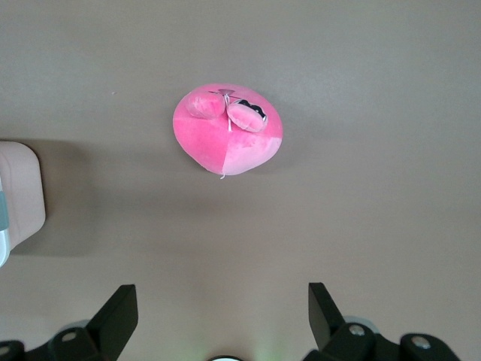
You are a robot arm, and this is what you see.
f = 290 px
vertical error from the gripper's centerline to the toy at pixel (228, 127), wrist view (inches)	up 4.2
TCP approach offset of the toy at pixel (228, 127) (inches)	10.6
